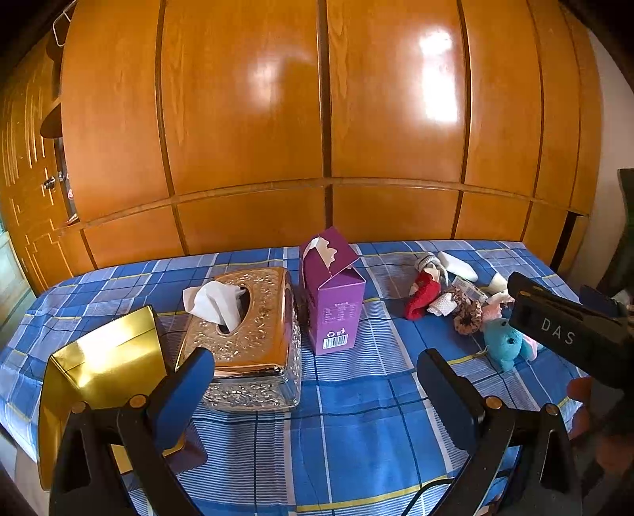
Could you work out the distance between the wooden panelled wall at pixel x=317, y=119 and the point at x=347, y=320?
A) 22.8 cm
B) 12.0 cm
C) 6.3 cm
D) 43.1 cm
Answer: D) 43.1 cm
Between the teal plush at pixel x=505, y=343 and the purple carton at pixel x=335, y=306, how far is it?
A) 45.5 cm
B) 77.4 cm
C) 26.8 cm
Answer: C) 26.8 cm
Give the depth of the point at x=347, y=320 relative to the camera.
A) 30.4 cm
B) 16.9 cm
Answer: A) 30.4 cm
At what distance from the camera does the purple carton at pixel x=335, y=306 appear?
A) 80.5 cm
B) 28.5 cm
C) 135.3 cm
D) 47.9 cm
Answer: B) 28.5 cm
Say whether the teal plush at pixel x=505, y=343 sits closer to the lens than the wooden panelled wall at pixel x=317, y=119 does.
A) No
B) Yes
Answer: B) Yes
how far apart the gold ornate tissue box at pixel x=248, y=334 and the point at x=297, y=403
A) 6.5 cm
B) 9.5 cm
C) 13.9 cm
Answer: B) 9.5 cm
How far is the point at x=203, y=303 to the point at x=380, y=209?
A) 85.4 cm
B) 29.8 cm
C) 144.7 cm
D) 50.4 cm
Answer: D) 50.4 cm
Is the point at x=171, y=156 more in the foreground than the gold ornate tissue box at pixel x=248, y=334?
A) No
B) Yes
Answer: A) No
